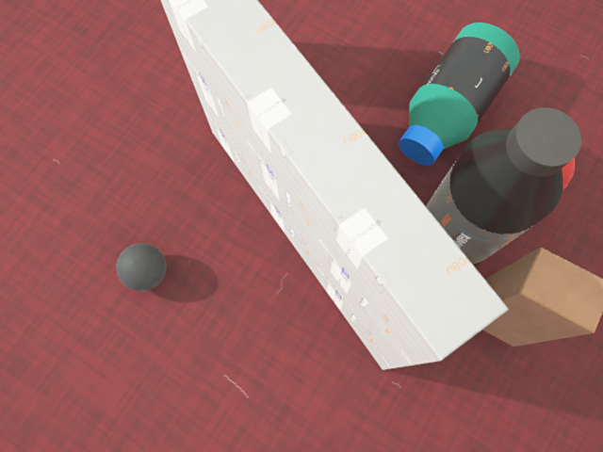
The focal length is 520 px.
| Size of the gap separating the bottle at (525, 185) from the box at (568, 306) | 1.3 cm |
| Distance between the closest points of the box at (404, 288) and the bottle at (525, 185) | 4.3 cm |
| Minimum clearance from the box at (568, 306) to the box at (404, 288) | 3.4 cm |
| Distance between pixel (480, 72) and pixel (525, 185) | 15.1 cm |
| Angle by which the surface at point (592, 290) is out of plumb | 90 deg |
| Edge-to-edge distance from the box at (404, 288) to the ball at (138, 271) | 8.4 cm |
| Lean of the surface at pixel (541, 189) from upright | 27 deg |
